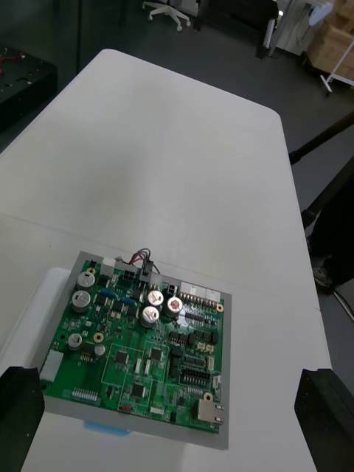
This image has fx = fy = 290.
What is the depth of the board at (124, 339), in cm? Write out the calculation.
Physical size ≈ 17.0 cm
Endpoints: (59, 324), (221, 361)
Apparent size = sqrt((221 - 59)^2 + (361 - 324)^2) = 166 px
Distance from the camera = focal length * physical size / apparent size = 290 * 17.0 / 166 = 29.7 cm
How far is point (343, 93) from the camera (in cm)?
422.7
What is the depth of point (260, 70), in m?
3.818
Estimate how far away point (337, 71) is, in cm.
413.9
